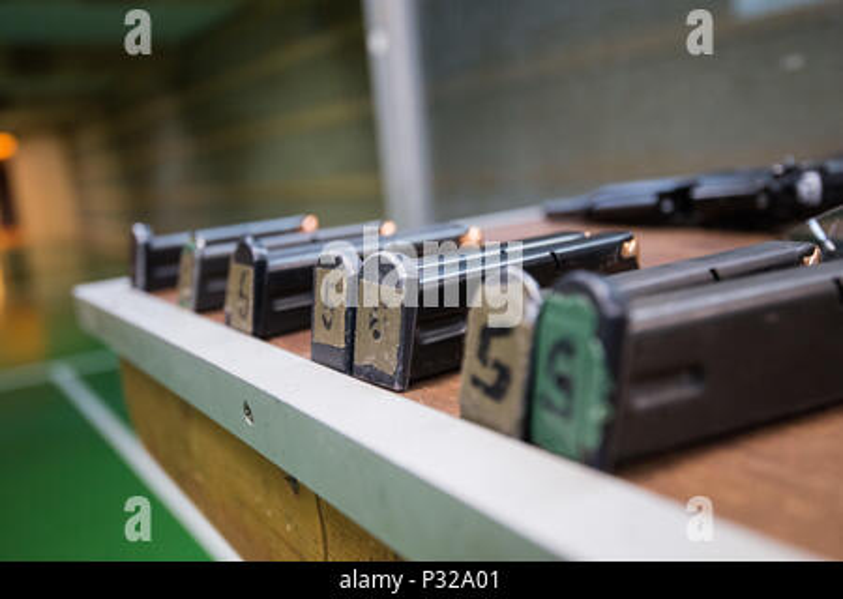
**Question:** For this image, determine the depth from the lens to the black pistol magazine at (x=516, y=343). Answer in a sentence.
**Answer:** The distance from the camera to the black pistol magazine at (x=516, y=343) is 28.0 centimetres.

